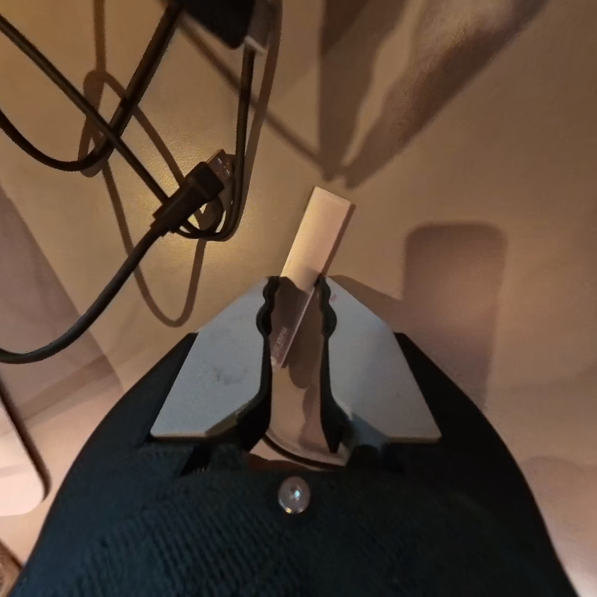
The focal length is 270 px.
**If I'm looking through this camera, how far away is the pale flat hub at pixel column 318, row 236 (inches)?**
About 5.7 inches from the camera.

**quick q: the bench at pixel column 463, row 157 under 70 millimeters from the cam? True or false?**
false

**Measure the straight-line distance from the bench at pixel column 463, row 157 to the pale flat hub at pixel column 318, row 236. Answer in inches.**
Roughly 3.2 inches.

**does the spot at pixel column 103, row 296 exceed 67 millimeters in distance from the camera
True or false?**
true

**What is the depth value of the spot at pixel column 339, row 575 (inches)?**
Roughly 1.6 inches.

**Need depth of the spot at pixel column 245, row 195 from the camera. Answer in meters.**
Around 0.147 meters.

